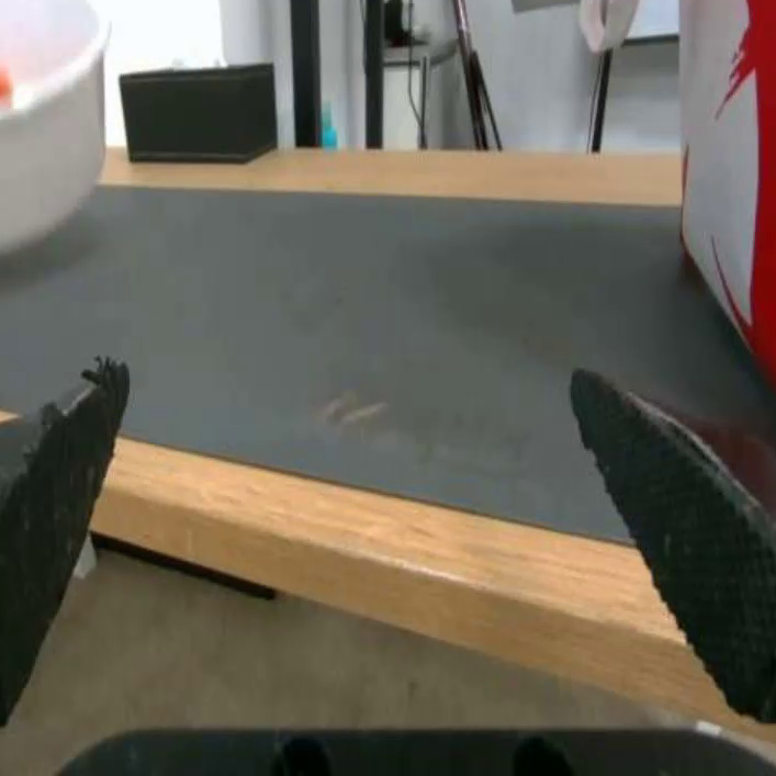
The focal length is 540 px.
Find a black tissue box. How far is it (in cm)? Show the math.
Position in the image: (203, 113)
Edges: (126, 121), (275, 111)
Size in the image = sqrt((275 - 126)^2 + (121 - 111)^2) = 149 px
Actual size ≈ 22.2 cm
Distance from the camera = focal length * actual size / size in the image = 540 * 22.2 / 149 = 80.5 cm
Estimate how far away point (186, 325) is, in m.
0.346
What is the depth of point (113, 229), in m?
0.524
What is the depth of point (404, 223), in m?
0.487
